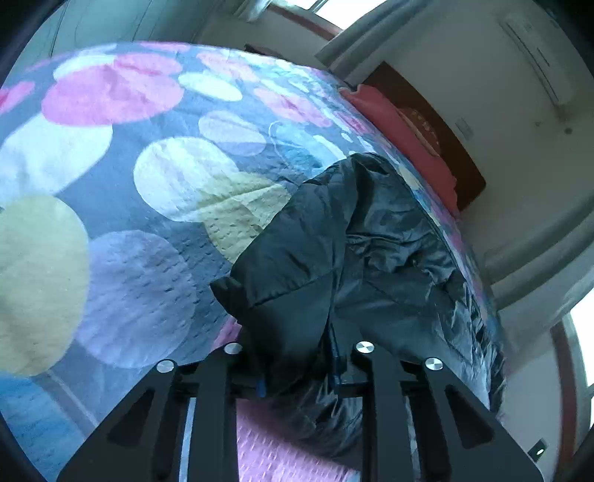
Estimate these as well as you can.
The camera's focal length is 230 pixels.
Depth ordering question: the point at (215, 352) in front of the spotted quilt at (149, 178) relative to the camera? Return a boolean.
true
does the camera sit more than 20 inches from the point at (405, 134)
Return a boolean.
true
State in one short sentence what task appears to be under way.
The gripper seems to be handling a dark puffy garment on a bed, perhaps to fold or move it.
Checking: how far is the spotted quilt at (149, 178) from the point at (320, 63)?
about 65.6 inches
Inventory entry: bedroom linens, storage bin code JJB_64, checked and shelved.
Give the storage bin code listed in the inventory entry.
The storage bin code is JJB_64.
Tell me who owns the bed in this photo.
Can't tell from the photo.
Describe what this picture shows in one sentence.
A two-fingered gripper holds a dark, shiny puffy garment over a bed with a colorful, dotted cover, in a room with windows and curtains.
